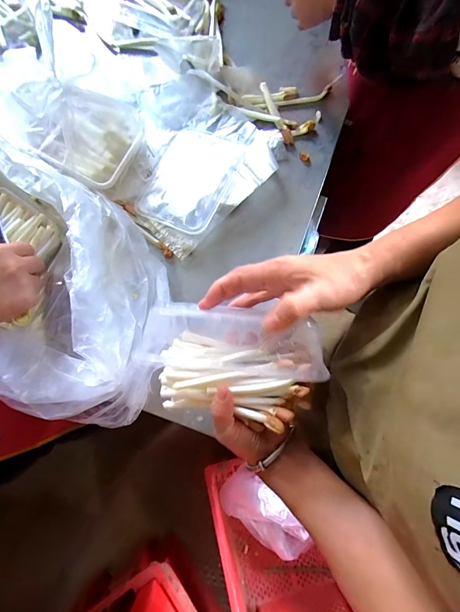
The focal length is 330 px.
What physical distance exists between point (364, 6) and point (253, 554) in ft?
4.75

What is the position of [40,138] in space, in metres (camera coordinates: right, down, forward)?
(-0.252, -0.223, 0.436)

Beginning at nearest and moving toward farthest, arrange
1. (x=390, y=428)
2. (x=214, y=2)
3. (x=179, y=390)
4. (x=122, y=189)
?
(x=390, y=428)
(x=179, y=390)
(x=122, y=189)
(x=214, y=2)

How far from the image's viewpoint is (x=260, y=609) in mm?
1103

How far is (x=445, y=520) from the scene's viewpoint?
0.16 metres

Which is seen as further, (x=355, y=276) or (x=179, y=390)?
(x=179, y=390)

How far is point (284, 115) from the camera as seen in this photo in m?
0.52

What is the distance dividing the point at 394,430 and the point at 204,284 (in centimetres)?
32.2

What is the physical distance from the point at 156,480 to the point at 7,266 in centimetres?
117.4

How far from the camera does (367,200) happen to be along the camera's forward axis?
730mm

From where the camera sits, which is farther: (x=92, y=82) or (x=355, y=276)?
(x=92, y=82)

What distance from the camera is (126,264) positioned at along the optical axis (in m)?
0.41

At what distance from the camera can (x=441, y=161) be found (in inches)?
23.25

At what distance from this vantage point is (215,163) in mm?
485

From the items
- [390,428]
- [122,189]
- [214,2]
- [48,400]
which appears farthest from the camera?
[214,2]

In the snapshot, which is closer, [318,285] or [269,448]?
[318,285]

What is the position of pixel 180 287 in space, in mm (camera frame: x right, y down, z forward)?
(-71, -26, 474)

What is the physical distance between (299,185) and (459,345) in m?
0.38

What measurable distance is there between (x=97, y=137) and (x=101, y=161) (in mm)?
34

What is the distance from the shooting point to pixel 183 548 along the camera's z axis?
1.20 m

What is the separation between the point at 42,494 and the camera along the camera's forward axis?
1.13m

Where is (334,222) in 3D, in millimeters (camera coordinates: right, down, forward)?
(263, -210, 827)

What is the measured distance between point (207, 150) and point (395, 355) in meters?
0.39
